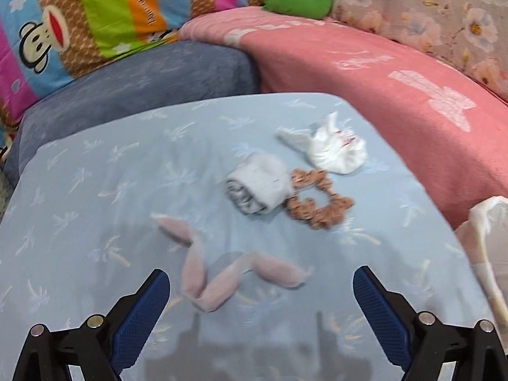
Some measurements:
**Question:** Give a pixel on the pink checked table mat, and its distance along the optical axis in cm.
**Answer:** not in this picture

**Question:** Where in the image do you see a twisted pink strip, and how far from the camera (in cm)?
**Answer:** (217,279), 17.6 cm

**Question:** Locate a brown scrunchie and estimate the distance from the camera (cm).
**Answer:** (316,203), 25.7 cm

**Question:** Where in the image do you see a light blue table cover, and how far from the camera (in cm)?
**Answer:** (72,220), 23.3 cm

